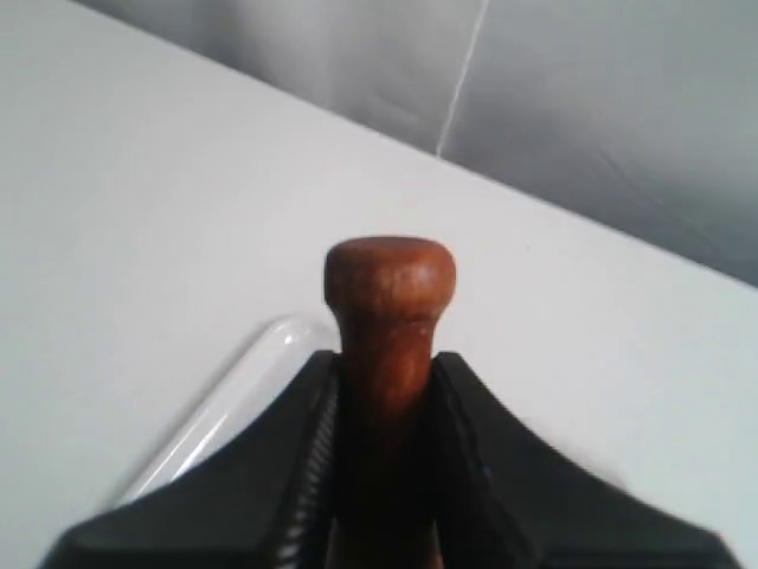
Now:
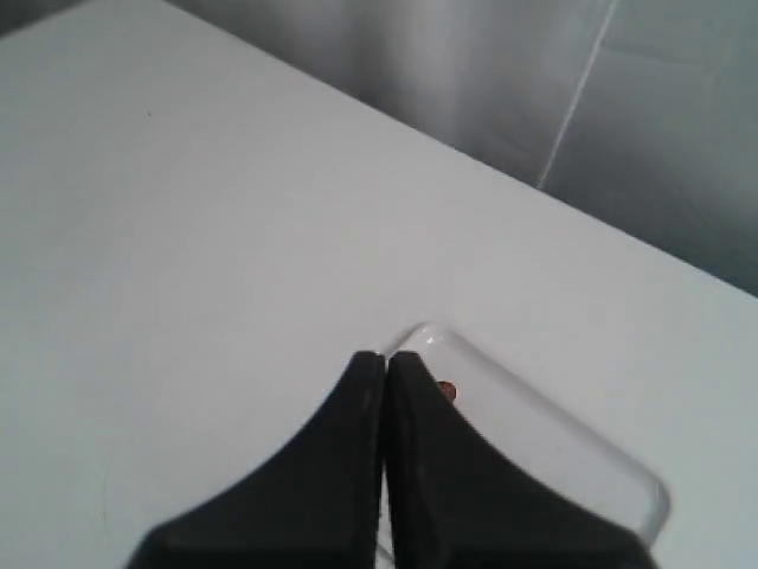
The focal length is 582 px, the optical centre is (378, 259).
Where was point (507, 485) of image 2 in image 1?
on the gripper
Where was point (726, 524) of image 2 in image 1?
out of view
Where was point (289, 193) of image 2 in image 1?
[105, 172]
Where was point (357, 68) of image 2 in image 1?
[206, 22]
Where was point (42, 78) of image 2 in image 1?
out of view
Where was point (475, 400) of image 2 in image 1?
hidden
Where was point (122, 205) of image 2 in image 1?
out of view
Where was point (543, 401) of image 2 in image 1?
hidden
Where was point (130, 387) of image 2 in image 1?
out of view
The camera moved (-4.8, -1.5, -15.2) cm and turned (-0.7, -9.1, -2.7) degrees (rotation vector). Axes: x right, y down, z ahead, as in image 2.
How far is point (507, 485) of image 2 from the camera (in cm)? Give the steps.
Match in image 1: it moves with the camera, so can't triangulate
Estimated depth ≈ 7.3 cm
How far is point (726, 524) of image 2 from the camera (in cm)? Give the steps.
Match in image 1: out of view, so can't triangulate
Estimated depth ≈ 47.2 cm
